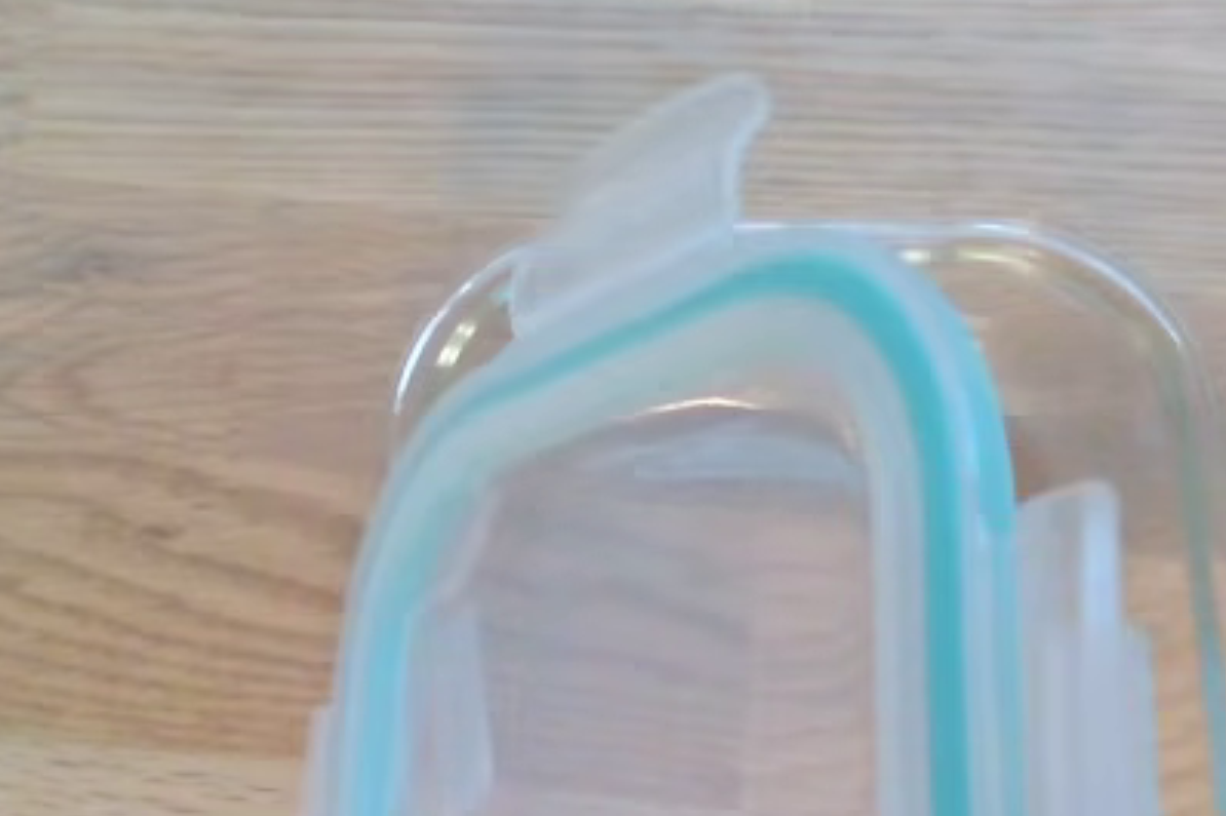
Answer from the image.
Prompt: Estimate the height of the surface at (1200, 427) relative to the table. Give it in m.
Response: 0.000 m

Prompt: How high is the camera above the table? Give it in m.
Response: 0.336 m

